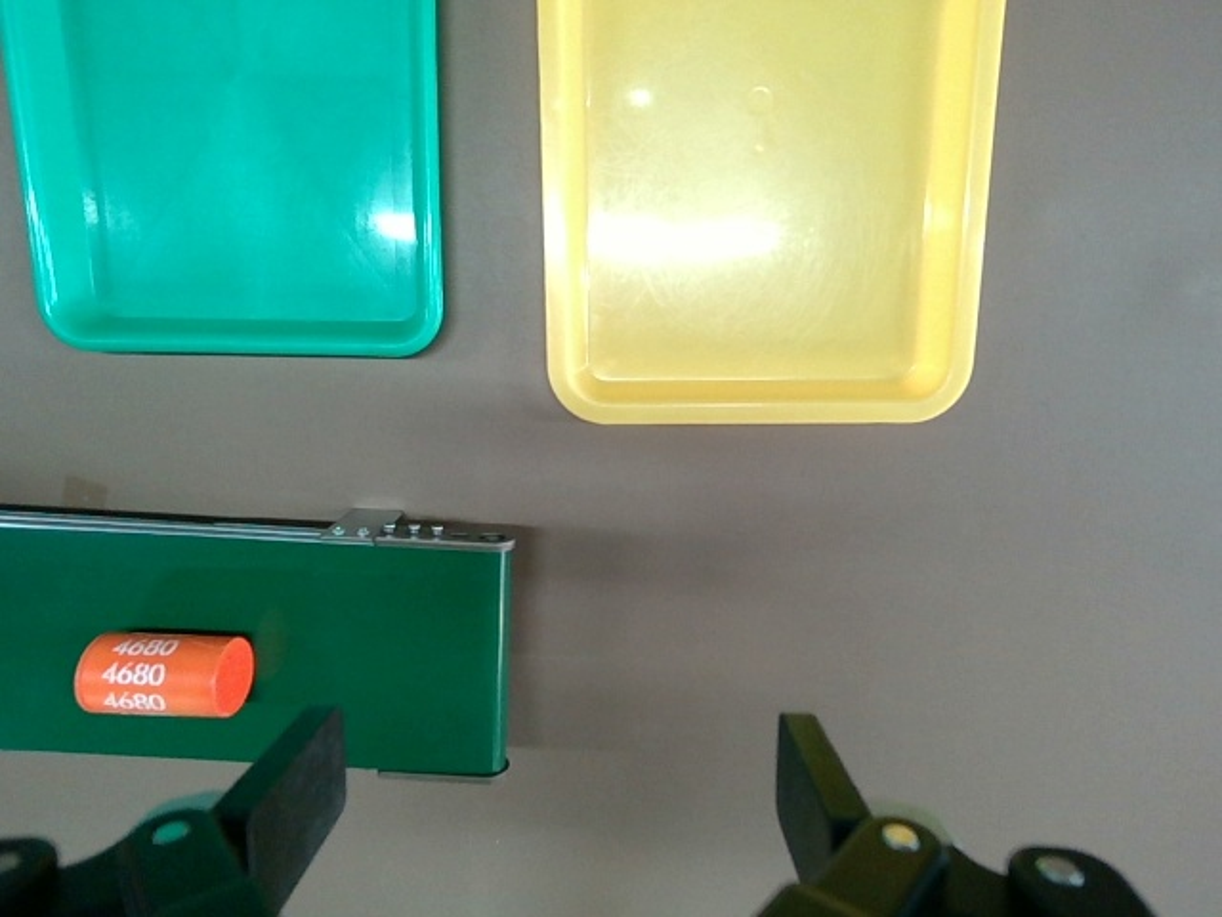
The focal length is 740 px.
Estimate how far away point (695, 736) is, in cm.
53.6
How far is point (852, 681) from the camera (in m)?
0.526
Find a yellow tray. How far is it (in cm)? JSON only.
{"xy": [764, 213], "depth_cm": 46.3}
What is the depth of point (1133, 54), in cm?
44.3
